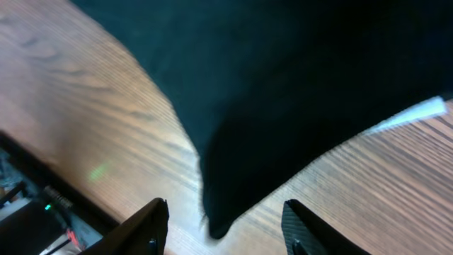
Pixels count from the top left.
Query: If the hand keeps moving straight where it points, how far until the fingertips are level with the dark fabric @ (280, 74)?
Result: 0.069 m from the fingertips.
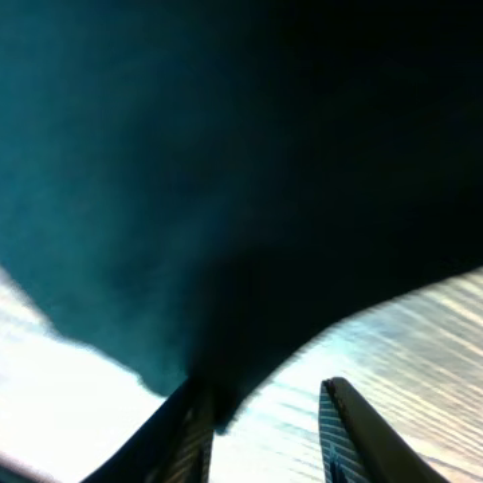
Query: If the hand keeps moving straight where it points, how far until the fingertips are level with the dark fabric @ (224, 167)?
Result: 0.042 m from the fingertips.
